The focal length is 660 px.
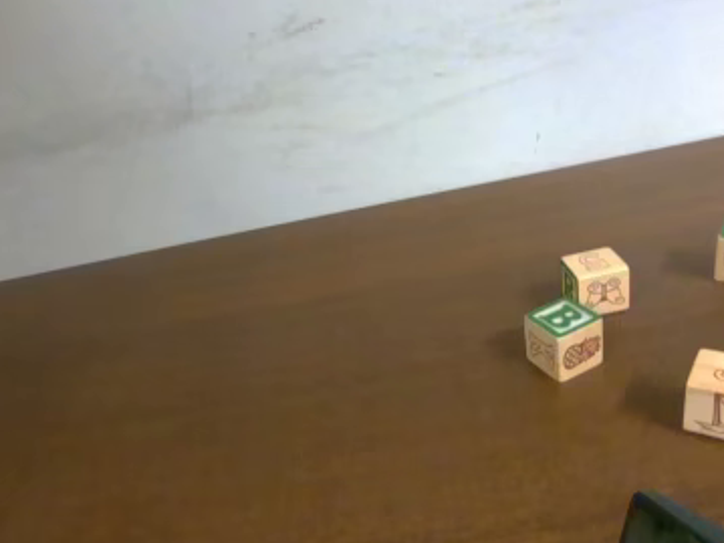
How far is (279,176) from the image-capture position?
627mm

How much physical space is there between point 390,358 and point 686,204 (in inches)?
10.74

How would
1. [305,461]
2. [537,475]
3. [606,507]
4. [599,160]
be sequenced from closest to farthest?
[606,507], [537,475], [305,461], [599,160]

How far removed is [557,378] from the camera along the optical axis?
0.373m

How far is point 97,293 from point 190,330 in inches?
5.85

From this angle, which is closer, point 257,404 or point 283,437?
point 283,437

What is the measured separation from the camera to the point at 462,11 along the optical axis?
565 mm

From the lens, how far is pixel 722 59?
1.940 ft

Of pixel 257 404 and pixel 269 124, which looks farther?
pixel 269 124

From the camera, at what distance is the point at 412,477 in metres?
0.329

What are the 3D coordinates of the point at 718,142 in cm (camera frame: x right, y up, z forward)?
(31.4, 11.4, 61.2)

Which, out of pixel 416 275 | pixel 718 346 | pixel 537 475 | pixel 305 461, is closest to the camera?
pixel 537 475

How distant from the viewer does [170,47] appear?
0.569 m

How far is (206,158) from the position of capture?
2.021ft

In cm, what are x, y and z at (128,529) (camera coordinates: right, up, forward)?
(-12.3, -13.6, 32.9)

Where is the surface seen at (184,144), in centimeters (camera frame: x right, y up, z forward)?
(-16.8, 11.9, 60.9)

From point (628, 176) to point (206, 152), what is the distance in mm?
377

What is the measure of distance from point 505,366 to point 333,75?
31.8cm

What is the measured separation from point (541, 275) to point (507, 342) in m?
0.082

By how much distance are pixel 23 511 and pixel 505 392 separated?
285 mm

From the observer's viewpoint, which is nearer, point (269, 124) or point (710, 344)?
point (710, 344)

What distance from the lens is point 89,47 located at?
0.566 metres

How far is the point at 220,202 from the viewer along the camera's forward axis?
0.637 meters
